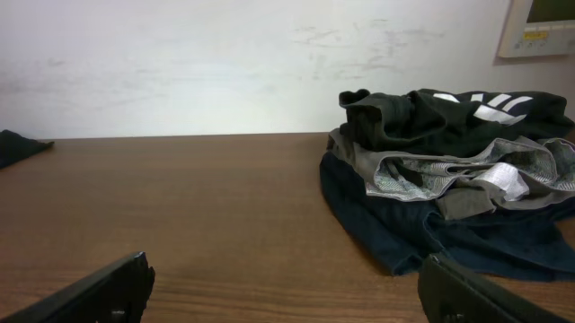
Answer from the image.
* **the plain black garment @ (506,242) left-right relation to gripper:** right
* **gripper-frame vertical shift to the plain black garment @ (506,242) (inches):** down by 5.1
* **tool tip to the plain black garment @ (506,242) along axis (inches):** 6.5
